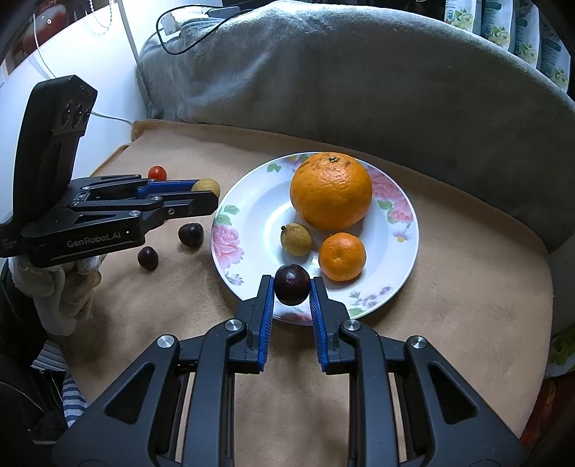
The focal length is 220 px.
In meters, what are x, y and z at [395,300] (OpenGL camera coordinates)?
(0.086, -0.060, -0.158)

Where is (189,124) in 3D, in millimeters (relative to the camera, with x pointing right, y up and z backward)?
(-193, 199, -364)

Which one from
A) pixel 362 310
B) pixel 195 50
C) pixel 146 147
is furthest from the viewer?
pixel 146 147

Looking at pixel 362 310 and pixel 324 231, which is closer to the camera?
pixel 362 310

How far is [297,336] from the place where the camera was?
6.05 inches

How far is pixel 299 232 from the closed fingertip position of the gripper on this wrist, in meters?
0.058

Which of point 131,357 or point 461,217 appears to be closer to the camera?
point 131,357

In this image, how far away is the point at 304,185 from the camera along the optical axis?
0.174m

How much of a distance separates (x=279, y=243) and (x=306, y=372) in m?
0.115

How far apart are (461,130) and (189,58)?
1.216 ft

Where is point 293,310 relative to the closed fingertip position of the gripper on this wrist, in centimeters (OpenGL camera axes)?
(0.2, -2.0, -1.3)

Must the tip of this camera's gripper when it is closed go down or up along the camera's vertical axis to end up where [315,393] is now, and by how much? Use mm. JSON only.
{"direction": "down", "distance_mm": 83}

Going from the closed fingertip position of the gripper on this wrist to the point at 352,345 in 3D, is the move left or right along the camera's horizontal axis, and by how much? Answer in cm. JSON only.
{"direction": "right", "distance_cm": 2.2}

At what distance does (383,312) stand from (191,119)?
41.6 cm

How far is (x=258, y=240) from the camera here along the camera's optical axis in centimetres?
20.1

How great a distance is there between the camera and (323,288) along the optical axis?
106 millimetres

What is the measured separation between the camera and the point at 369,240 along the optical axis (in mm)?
187

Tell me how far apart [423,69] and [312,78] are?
0.376 ft

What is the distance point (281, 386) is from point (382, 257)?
128mm

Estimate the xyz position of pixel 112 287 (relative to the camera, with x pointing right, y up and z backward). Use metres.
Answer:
(-0.209, -0.071, -0.193)

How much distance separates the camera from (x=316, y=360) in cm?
14.0

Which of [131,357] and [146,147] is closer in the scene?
[131,357]

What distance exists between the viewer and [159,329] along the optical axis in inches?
6.43

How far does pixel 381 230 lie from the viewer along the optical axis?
185 millimetres

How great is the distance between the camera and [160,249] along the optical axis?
22.0 cm

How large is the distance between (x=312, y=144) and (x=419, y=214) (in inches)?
5.96

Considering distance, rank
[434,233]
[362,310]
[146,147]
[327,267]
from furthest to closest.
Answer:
1. [146,147]
2. [434,233]
3. [327,267]
4. [362,310]
